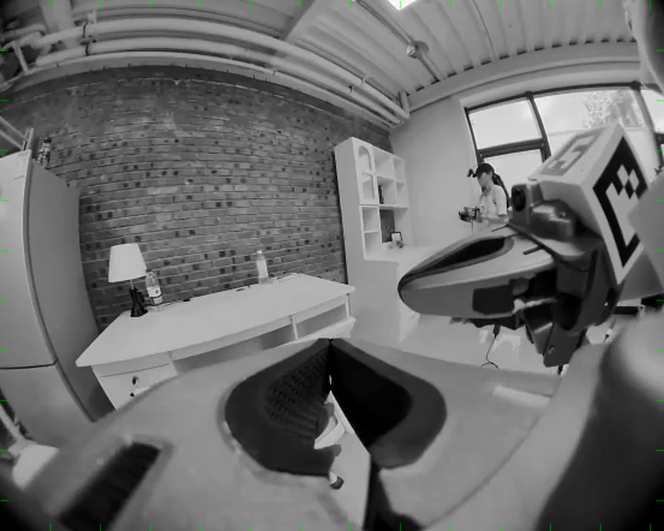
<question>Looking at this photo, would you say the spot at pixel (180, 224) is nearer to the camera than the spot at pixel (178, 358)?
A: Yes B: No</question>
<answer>B: No</answer>
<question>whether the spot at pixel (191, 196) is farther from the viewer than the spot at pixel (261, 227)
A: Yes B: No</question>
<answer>B: No</answer>
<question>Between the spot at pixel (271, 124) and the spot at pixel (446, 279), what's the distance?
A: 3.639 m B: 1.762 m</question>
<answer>B: 1.762 m</answer>
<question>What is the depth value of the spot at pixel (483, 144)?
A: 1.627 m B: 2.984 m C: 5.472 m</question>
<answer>A: 1.627 m</answer>
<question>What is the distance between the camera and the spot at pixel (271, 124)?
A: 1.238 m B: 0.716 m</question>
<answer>A: 1.238 m</answer>
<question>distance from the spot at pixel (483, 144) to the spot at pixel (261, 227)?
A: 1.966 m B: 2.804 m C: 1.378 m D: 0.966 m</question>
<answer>B: 2.804 m</answer>
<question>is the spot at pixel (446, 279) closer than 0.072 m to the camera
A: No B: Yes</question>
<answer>A: No</answer>
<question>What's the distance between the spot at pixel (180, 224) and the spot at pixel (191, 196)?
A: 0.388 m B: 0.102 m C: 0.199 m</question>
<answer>C: 0.199 m</answer>
